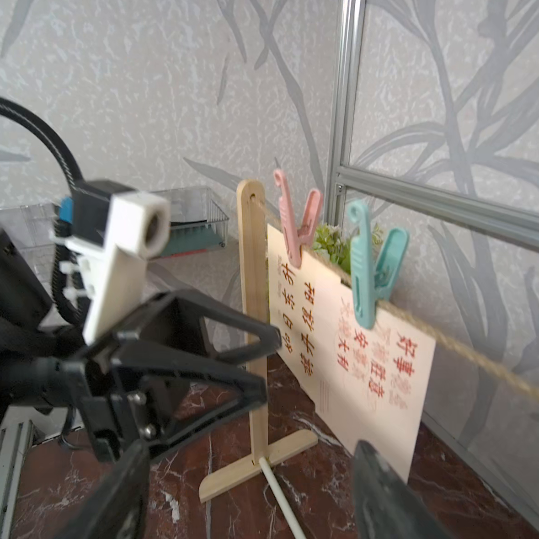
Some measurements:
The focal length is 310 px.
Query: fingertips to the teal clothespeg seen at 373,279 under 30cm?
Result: Yep.
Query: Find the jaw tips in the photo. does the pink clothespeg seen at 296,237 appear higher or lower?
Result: Higher.
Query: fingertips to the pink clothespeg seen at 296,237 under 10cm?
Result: Nope.
